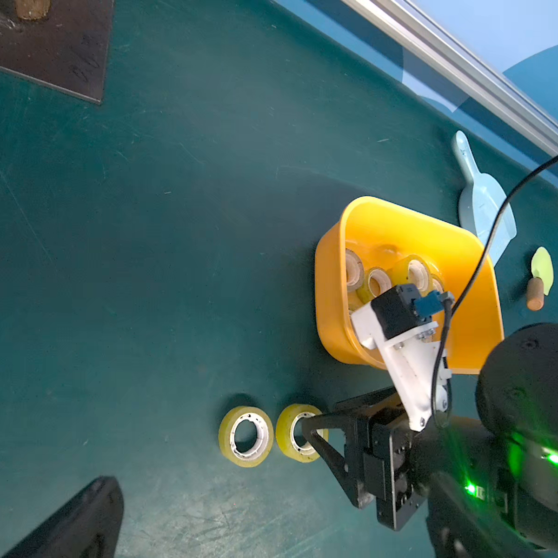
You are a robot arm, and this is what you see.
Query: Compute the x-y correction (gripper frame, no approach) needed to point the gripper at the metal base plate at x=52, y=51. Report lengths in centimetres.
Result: left 18.7cm, up 14.1cm
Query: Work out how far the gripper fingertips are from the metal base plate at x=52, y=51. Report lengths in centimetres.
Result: 35.0cm
